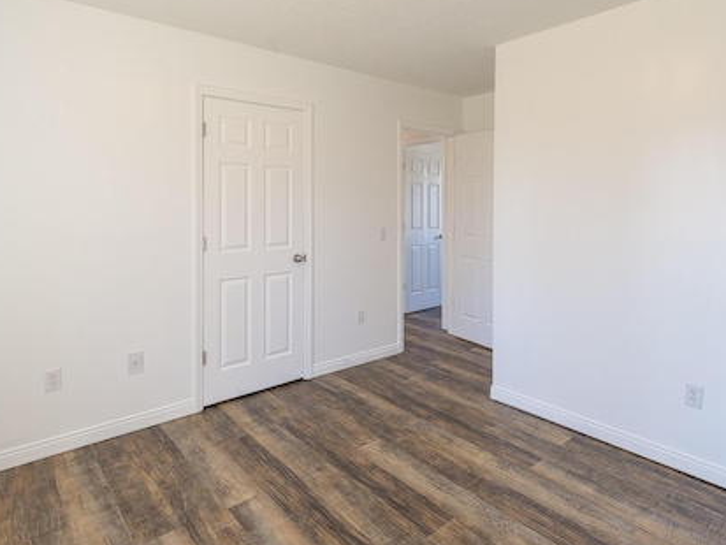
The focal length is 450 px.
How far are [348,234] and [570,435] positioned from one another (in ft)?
6.64

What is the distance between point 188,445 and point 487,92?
3.70 metres

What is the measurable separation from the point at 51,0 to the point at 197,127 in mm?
914

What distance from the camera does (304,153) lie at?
129 inches

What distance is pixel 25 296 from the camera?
2339mm

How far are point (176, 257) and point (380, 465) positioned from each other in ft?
5.50

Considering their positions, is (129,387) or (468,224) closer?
(129,387)

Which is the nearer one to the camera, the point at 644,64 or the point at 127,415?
the point at 644,64

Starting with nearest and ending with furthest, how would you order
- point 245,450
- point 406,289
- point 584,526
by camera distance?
point 584,526 < point 245,450 < point 406,289

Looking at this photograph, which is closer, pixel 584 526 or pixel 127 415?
pixel 584 526

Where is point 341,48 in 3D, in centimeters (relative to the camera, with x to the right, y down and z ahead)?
(-14, -152, 297)

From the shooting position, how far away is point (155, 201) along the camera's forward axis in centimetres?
268

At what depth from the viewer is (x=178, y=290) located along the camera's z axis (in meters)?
2.83

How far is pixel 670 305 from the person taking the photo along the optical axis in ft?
7.59

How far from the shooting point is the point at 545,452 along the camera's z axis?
2.51m

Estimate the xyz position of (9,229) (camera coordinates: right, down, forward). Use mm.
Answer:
(-1744, -222, 2259)

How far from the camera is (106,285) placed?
2573 mm

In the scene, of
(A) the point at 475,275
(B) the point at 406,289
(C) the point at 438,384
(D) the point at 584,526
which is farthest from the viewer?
(B) the point at 406,289

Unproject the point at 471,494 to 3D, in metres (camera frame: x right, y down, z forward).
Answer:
(0.49, 0.99, 2.14)

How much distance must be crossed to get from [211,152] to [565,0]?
7.23 ft

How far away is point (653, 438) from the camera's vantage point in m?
2.44

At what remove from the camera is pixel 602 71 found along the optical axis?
242cm

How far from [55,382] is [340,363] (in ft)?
6.18
